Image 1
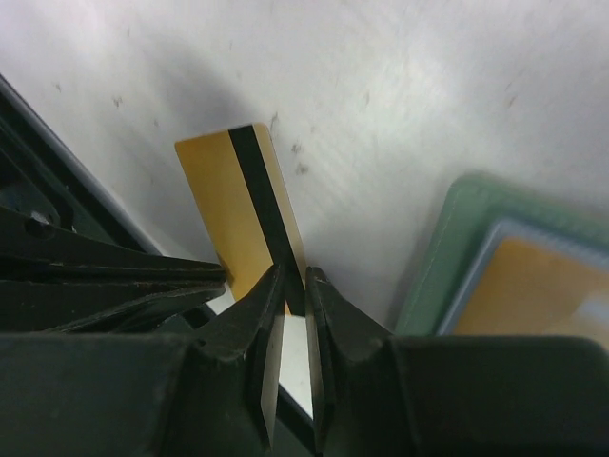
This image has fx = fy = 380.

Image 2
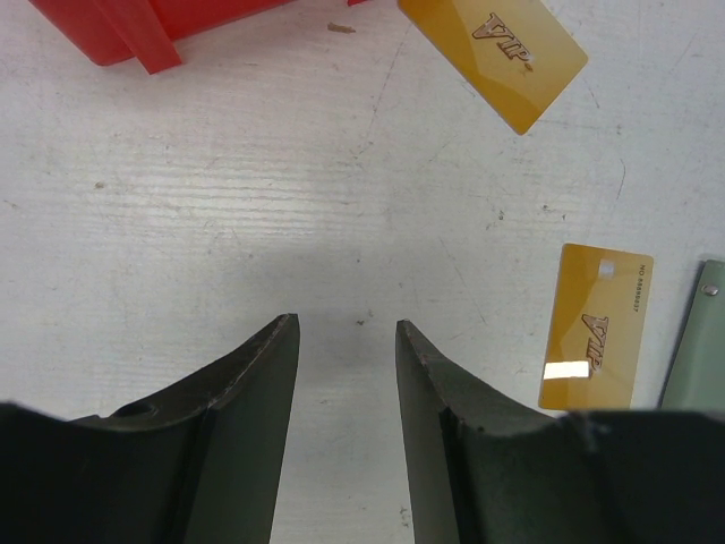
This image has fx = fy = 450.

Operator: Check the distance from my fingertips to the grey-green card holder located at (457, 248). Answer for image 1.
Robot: ~6.4 cm
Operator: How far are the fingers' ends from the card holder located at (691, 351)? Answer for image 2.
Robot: ~19.6 cm
